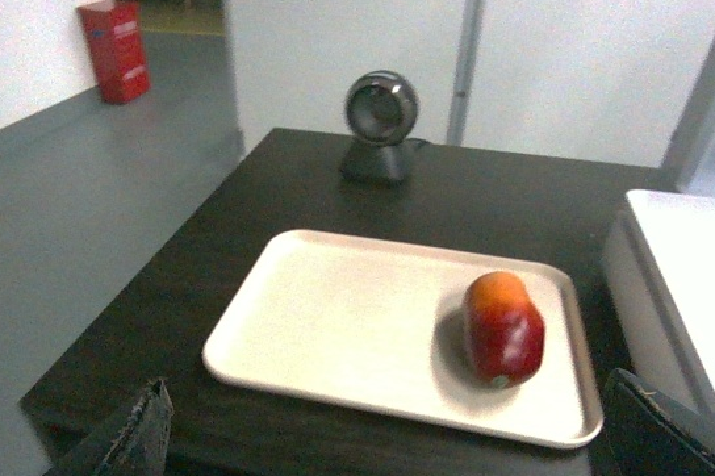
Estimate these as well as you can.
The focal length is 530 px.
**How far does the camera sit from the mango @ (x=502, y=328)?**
Roughly 38.5 centimetres.

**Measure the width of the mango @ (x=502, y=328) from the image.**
Roughly 5.9 centimetres.

